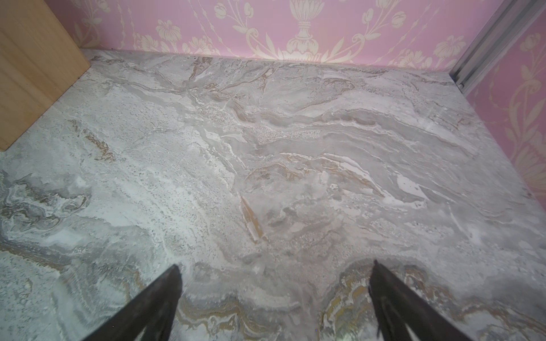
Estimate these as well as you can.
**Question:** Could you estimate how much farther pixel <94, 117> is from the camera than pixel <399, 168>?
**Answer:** 0.049m.

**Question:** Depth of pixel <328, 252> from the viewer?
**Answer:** 0.186m.

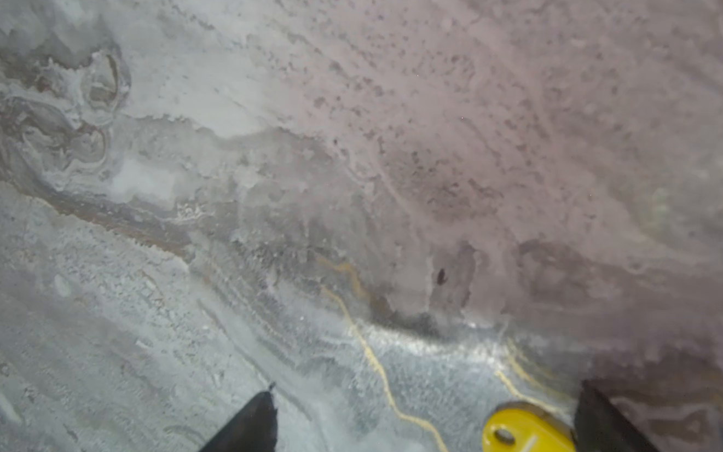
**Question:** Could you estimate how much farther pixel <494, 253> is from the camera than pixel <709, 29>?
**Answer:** 0.033m.

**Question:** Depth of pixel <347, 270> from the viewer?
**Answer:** 0.118m.

